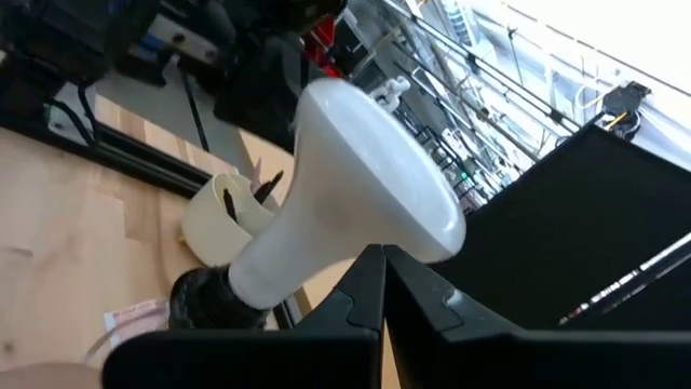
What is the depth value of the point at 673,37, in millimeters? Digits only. 2819
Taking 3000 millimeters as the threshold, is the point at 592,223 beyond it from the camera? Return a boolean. false
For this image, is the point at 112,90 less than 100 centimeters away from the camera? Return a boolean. false
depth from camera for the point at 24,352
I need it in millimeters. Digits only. 261
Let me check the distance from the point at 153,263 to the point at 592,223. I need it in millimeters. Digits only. 1215
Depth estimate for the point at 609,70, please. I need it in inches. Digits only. 134.1
